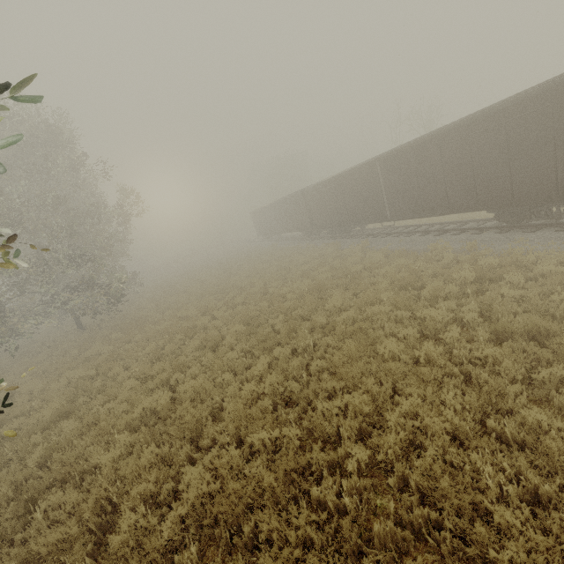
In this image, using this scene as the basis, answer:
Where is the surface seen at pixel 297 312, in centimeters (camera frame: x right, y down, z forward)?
(61, 121, 1118)

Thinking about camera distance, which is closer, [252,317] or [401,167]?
[252,317]

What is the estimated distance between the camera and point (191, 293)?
21094mm

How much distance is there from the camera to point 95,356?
43.5ft

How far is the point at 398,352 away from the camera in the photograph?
680 centimetres

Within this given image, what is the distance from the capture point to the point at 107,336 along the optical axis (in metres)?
16.2

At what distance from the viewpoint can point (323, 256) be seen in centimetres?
1977

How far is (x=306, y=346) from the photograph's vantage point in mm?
8672

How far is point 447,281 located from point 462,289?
55cm

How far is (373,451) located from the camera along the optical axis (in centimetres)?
453

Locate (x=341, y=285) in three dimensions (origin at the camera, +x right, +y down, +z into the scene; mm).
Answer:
(2732, 182, 12953)

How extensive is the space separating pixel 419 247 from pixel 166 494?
47.2ft

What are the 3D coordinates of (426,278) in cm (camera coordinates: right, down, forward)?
(539, -15, 1048)

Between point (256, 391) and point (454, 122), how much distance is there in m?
13.2

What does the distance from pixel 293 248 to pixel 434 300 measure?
1980cm

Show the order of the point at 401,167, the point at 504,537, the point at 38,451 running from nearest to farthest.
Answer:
1. the point at 504,537
2. the point at 38,451
3. the point at 401,167

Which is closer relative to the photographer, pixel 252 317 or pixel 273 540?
pixel 273 540

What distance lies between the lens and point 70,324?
25.4 m

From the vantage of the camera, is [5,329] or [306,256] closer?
[5,329]

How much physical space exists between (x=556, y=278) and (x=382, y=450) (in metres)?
6.97

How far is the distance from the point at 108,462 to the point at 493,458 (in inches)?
264

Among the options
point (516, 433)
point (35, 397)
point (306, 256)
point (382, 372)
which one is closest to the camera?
point (516, 433)
